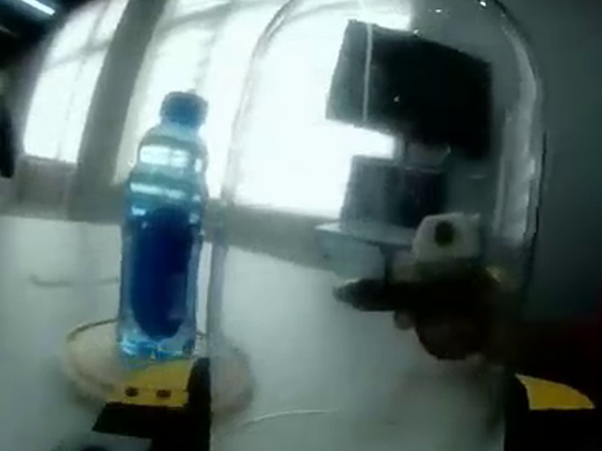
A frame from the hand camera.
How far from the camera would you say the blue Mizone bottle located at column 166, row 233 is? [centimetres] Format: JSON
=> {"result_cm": 23.4}
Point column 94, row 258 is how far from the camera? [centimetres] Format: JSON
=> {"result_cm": 61.6}
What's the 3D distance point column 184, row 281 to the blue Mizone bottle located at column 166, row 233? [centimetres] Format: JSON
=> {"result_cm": 3.8}
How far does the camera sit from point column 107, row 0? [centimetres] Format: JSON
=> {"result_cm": 255.4}
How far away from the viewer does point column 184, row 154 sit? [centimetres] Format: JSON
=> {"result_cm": 23.7}
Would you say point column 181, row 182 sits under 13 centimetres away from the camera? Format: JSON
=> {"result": false}
